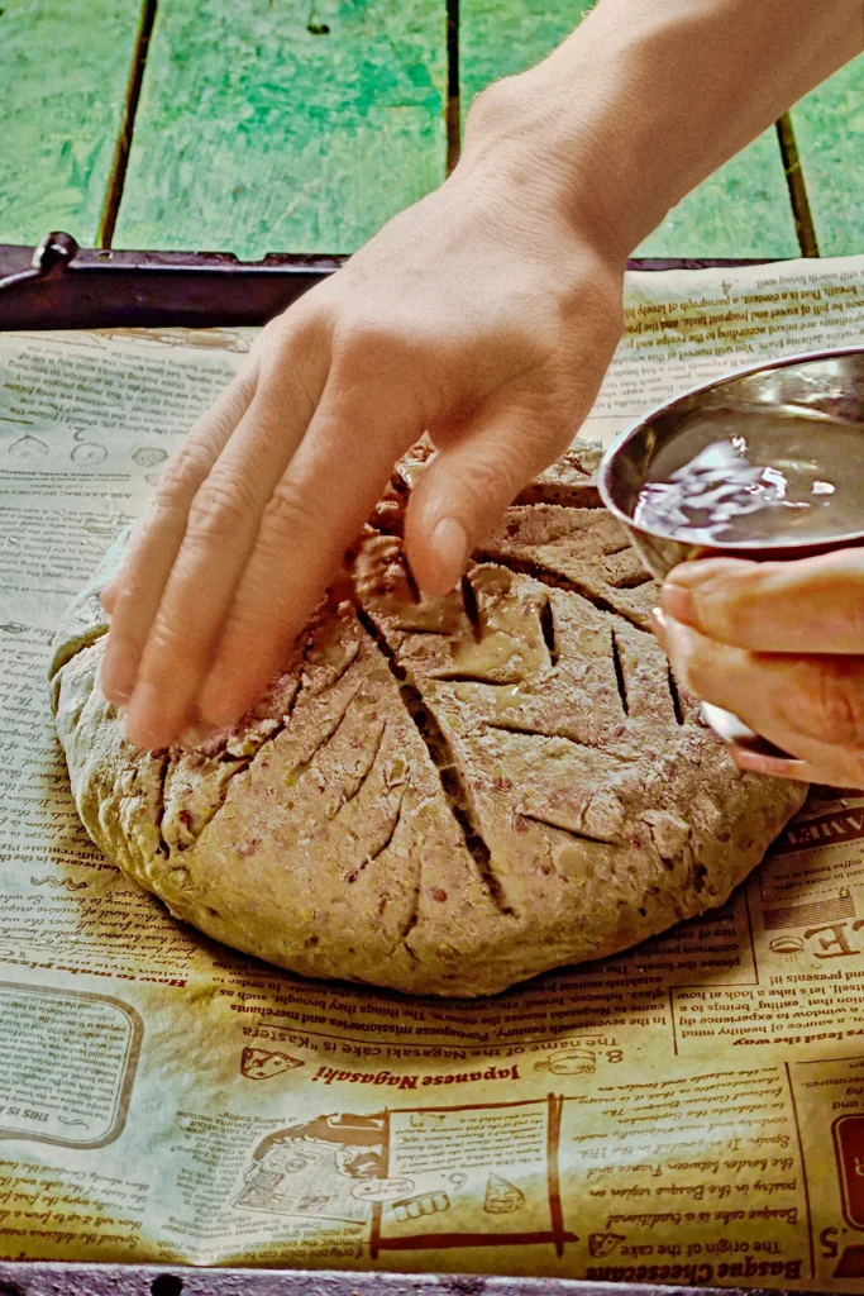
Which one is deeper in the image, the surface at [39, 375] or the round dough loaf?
The surface at [39, 375]
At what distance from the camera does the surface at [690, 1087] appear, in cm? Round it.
About 53 cm
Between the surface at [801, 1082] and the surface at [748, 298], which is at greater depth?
The surface at [748, 298]
